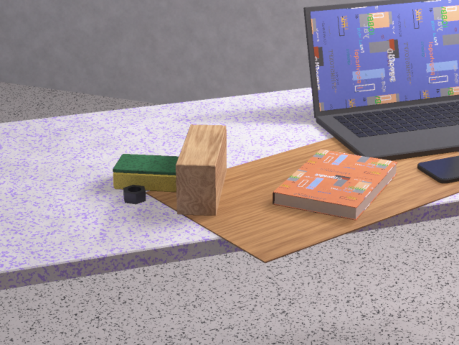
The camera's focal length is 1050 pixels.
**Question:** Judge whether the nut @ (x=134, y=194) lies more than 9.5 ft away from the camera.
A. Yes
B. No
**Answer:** B. No

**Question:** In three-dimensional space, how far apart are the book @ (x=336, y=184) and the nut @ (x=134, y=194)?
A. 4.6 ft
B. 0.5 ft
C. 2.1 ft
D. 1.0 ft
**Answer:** D. 1.0 ft

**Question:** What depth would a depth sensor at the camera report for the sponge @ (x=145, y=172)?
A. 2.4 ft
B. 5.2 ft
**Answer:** B. 5.2 ft

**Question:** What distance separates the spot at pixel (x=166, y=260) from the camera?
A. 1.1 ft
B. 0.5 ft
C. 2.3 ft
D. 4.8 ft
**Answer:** D. 4.8 ft

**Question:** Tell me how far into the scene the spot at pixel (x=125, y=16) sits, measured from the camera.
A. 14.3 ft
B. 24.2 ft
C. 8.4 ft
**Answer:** A. 14.3 ft

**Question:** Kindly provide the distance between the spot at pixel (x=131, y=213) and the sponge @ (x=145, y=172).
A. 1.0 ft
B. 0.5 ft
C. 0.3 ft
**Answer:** C. 0.3 ft

